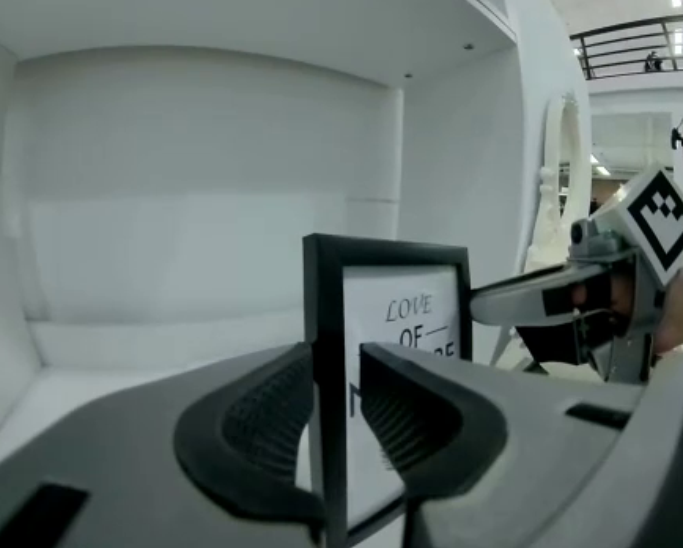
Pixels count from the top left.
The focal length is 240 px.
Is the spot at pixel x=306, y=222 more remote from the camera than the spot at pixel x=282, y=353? yes
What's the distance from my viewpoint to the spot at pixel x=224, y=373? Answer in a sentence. From the viewpoint of this photo, the spot at pixel x=224, y=373 is 8.2 cm away.
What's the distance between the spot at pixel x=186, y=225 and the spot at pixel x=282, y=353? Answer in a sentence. The segment joining the spot at pixel x=186, y=225 and the spot at pixel x=282, y=353 has a length of 32.4 cm.
